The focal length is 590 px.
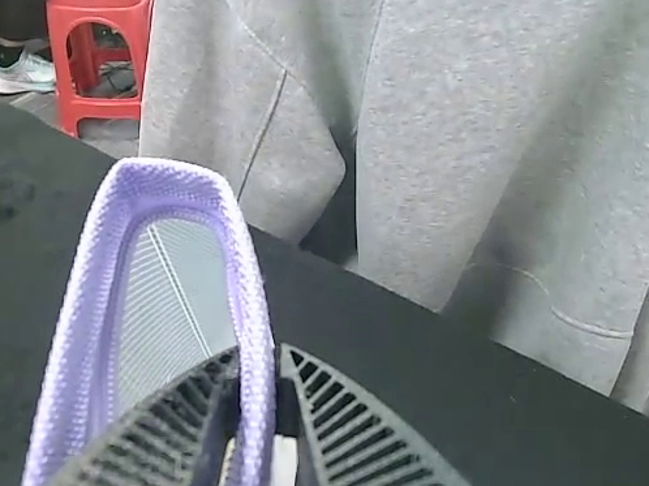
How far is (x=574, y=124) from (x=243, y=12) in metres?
0.294

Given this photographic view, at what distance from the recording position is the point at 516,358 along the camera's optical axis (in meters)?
0.470

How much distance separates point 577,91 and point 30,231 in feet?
1.602

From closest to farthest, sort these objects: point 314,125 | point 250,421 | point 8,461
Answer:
1. point 250,421
2. point 8,461
3. point 314,125

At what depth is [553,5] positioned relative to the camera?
1.392 feet

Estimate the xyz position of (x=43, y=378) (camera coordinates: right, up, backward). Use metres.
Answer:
(-0.213, -0.103, -0.440)

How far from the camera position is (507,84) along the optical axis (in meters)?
0.458

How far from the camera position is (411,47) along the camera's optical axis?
47.2 centimetres

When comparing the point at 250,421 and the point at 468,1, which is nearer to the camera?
the point at 250,421

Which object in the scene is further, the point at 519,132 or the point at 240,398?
the point at 519,132

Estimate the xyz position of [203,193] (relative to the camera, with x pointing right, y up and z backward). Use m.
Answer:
(-0.035, 0.014, -0.169)

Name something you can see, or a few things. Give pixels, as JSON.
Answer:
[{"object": "pouch", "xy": [164, 180]}]

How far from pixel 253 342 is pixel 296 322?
1.163 feet

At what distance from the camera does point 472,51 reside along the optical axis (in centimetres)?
45.5

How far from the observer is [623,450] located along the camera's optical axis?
418 millimetres

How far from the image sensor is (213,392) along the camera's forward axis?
0.386ft

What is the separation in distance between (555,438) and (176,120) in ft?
1.461

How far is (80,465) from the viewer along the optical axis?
0.093 m
